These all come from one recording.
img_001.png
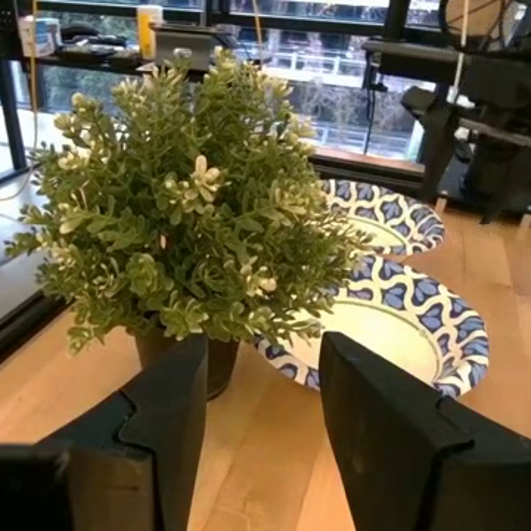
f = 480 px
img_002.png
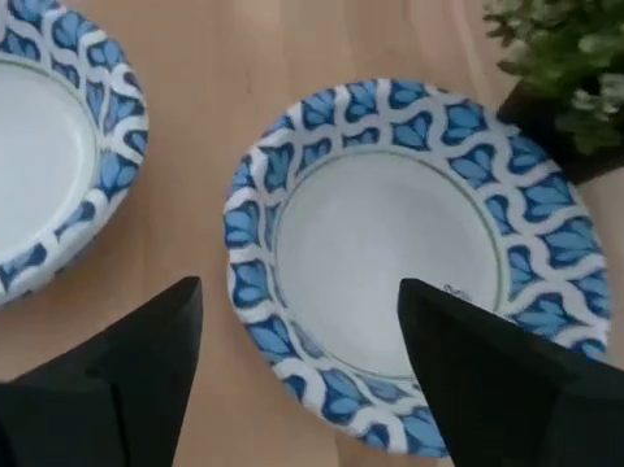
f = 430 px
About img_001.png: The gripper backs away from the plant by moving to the right.
